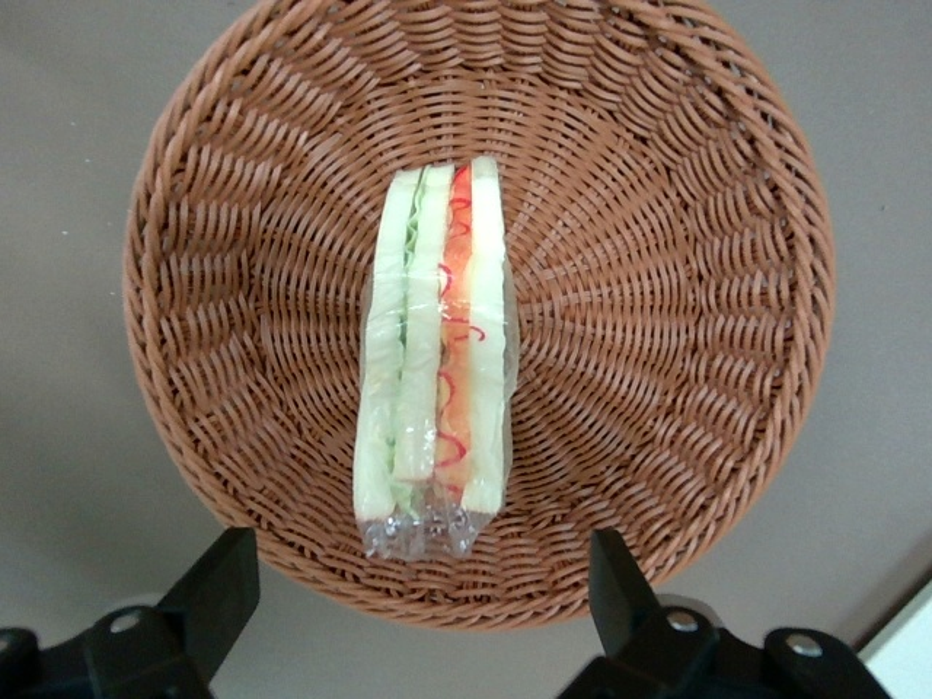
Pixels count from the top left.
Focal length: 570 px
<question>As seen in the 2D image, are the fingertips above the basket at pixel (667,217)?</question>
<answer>No.</answer>
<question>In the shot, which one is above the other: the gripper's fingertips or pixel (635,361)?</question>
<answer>In the shot, pixel (635,361) is above the gripper's fingertips.</answer>
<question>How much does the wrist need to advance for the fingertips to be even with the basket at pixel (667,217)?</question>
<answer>Still 5 in.</answer>
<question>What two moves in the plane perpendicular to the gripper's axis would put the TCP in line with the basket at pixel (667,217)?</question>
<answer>Go 4 in right and 4 in up.</answer>
